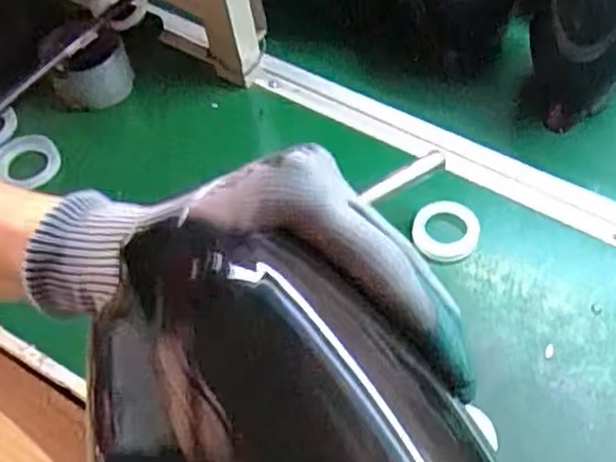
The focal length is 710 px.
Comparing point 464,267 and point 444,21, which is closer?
point 464,267

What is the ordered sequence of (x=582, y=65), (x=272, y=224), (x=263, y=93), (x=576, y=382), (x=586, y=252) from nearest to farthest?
(x=272, y=224)
(x=576, y=382)
(x=586, y=252)
(x=582, y=65)
(x=263, y=93)

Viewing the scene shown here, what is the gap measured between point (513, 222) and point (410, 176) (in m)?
0.11

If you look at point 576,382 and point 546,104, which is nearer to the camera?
point 576,382

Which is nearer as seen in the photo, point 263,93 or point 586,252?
point 586,252

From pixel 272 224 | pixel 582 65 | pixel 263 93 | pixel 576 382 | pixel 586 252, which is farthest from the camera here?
pixel 263 93

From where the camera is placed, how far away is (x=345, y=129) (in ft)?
2.33

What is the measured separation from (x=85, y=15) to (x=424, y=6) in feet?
1.18

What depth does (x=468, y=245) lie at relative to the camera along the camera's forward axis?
23.93 inches

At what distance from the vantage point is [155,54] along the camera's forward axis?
780 mm

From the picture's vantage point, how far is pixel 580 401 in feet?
1.72

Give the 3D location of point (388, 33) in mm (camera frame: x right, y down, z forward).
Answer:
(97, -237, 832)

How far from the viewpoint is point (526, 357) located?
0.55 meters

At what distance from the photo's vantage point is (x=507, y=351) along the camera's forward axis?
55.7 cm

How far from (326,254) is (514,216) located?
1.415 ft

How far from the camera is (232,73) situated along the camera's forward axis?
2.466 feet

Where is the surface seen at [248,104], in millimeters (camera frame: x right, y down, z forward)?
(-59, -132, 750)

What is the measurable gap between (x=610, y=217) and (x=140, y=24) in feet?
1.76

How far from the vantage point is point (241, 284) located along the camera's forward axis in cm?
21.8

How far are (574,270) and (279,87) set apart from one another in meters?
0.36

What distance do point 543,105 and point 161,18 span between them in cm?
44.0

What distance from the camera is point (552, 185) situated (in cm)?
62.9

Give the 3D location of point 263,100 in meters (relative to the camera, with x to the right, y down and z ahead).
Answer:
(-0.044, -0.136, 0.743)
